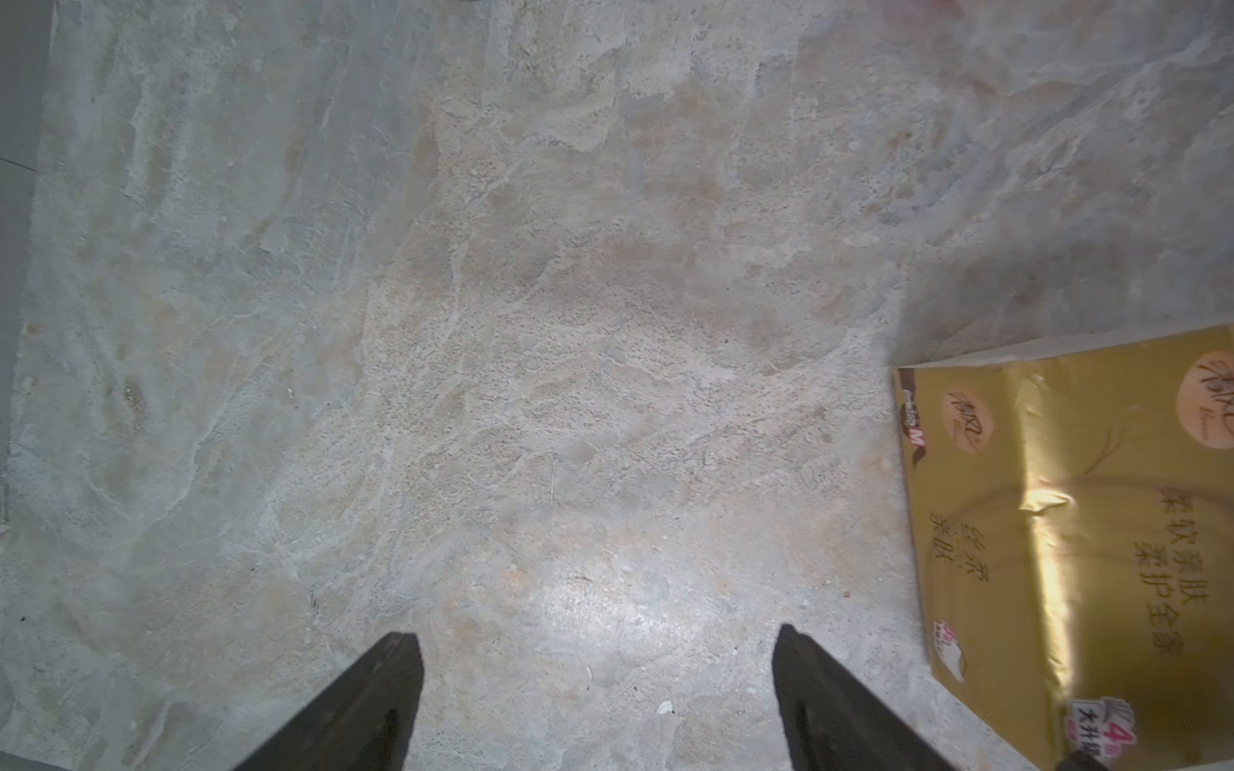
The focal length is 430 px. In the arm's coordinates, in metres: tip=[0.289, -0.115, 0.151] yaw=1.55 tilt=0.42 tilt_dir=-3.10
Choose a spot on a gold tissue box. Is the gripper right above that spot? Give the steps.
Gold tissue box: at (1069, 440)
Going straight down, the gripper lands at: (610, 486)
Offset right in the image ~ 0.161 m
Offset up in the image ~ 0.034 m
Image right, in the arm's axes = (cos(yaw), sin(yaw)) = (cos(1.55), sin(1.55)) = (0.021, 1.000)
Image up, in the arm's axes = (-sin(yaw), cos(yaw)) = (-1.000, 0.021)
Move = offset right * image right + offset up * image up = 0.161 * (0.021, 1.000) + 0.034 * (-1.000, 0.021) = (-0.031, 0.162) m
Goal = tip + move = (0.289, -0.115) + (-0.031, 0.162) = (0.258, 0.047) m
Distance to move = sqrt((-0.031)**2 + 0.162**2) = 0.165 m
Lined up (within 0.02 m)? 0.165 >= 0.02, so no
